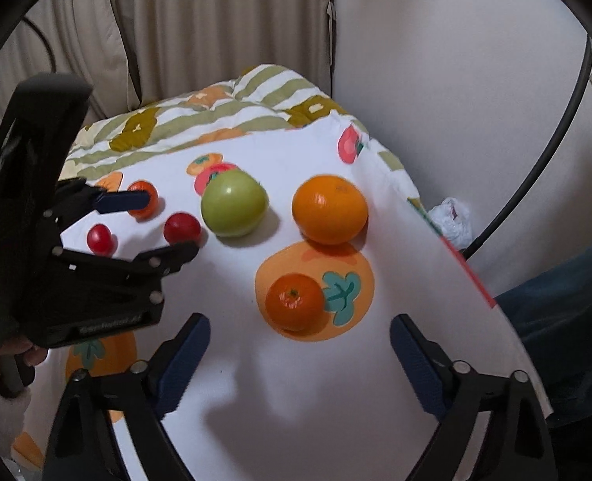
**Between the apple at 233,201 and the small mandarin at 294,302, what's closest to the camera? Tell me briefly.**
The small mandarin is nearer the lens.

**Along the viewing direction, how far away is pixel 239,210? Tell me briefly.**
It's roughly 17.2 cm from the lens.

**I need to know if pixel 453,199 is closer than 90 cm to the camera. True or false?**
true

